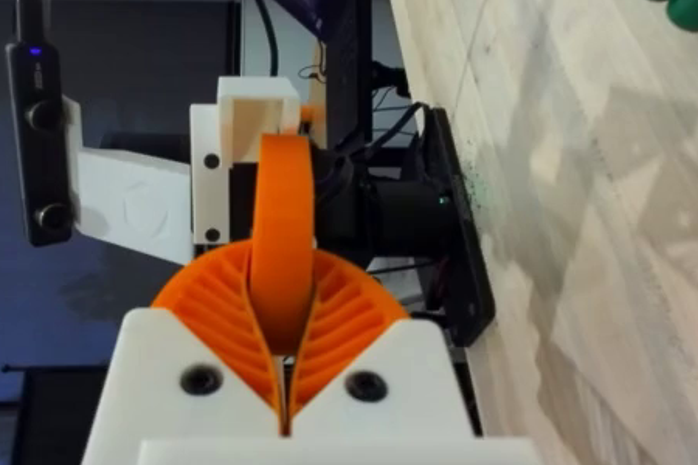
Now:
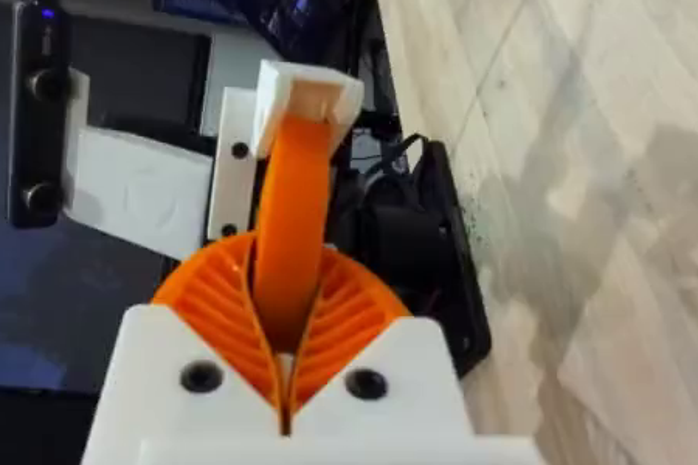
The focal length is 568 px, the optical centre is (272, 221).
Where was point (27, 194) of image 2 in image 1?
[39, 215]
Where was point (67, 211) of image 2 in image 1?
[78, 226]
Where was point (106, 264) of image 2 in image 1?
hidden
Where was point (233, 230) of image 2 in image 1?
[216, 234]
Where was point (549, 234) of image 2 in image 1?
[534, 201]
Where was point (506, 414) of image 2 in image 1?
[511, 376]
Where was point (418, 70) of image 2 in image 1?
[418, 33]
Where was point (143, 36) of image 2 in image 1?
[174, 12]
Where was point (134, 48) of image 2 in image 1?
[166, 26]
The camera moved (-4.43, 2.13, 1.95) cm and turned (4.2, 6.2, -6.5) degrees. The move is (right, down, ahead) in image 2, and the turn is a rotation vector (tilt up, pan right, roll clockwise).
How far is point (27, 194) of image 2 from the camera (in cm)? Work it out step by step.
Match in image 1: (39, 215)
Lens distortion: small
Corrected for the turn = (39, 215) rotated by (-4.2, -6.2, 6.5) degrees = (-36, 226)
Disparity in x = -36 - 27 = -63 px
Pixels from centre = -36 - 272 = -308 px
Depth = (focal length · move right - pixels from centre · move ahead) / disparity = (568 · (-4.43) - (-308) · 1.95) / (-63) = (-2516.24 - (-600.6)) / (-63) = -1915.64 / (-63) = 30.4 cm
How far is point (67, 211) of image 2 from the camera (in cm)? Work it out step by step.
Match in image 1: (78, 226)
Lens distortion: small
Corrected for the turn = (78, 226) rotated by (-4.2, -6.2, 6.5) degrees = (4, 242)
Disparity in x = 4 - 67 = -63 px
Pixels from centre = 4 - 272 = -268 px
Depth = (focal length · move right - pixels from centre · move ahead) / disparity = (568 · (-4.43) - (-268) · 1.95) / (-63) = (-2516.24 - (-522.6)) / (-63) = -1993.64 / (-63) = 31.6 cm
